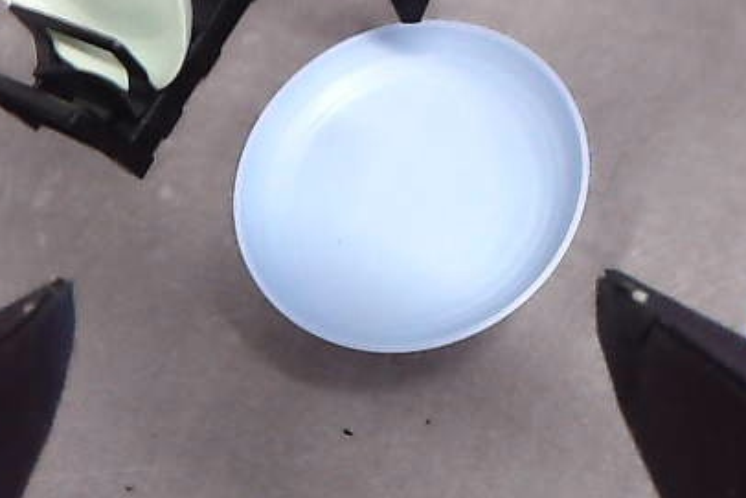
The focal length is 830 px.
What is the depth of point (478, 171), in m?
0.465
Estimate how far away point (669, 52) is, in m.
0.464
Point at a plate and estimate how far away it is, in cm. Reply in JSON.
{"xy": [410, 186], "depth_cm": 47.7}
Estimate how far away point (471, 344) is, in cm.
42.6
